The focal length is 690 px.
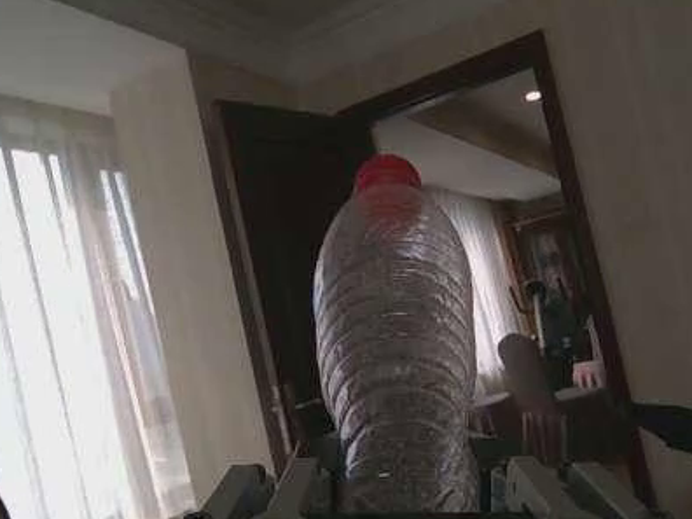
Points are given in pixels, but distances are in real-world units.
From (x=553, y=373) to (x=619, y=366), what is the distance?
0.285m

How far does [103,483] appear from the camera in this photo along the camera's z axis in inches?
109.52

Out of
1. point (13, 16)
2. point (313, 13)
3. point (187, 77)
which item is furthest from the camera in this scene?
point (313, 13)

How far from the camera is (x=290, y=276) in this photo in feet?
8.015

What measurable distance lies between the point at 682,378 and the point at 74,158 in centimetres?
262.6

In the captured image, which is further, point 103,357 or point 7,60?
point 103,357

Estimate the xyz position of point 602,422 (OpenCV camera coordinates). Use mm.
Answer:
(955, 606, 2506)

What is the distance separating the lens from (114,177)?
10.667ft

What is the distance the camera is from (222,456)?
2432 mm

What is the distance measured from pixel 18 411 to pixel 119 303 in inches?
27.46

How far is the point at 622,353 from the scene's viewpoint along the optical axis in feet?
7.852

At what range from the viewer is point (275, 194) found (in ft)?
8.103

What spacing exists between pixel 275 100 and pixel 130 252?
0.991 m

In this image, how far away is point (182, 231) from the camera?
98.81 inches

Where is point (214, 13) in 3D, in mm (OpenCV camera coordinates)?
(-490, -916, 2629)

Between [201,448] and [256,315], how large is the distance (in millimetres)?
572

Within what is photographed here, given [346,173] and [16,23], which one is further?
[346,173]

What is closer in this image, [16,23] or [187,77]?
[16,23]

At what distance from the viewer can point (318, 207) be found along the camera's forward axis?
262.6 centimetres

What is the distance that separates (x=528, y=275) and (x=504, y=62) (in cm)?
81.0

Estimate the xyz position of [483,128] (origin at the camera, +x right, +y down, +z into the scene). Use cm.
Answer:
(54.6, -51.9, 275.1)

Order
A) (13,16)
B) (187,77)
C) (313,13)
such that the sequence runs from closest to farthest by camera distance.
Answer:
(13,16)
(187,77)
(313,13)

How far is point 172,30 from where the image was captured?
243.9 cm
